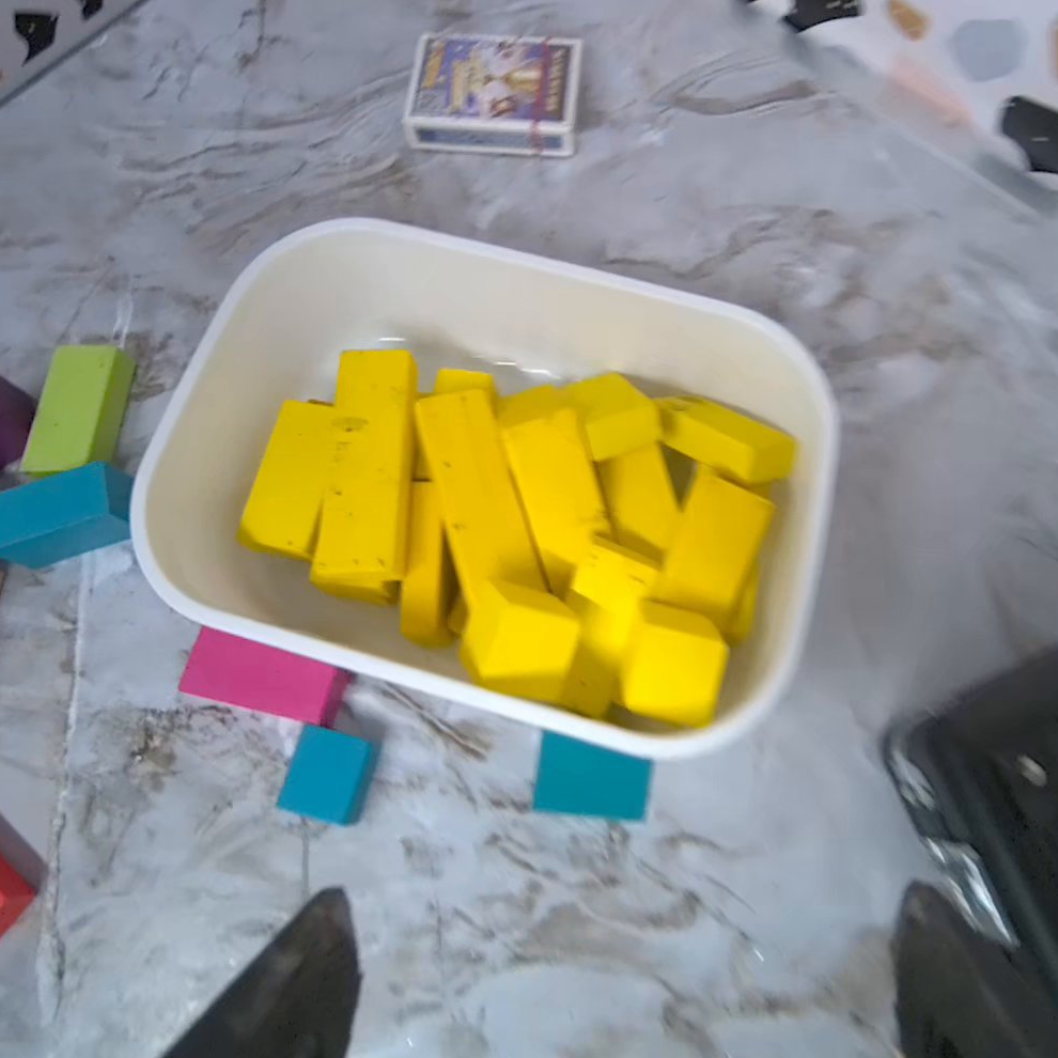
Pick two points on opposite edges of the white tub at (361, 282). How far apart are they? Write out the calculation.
Actual size: about 24.3 cm
Edges: (181, 380), (819, 571)
Size in the image = sqrt((819 - 181)^2 + (571 - 380)^2) = 666 px
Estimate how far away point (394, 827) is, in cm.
28.3
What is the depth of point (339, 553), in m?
0.270
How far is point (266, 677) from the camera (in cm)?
28.7
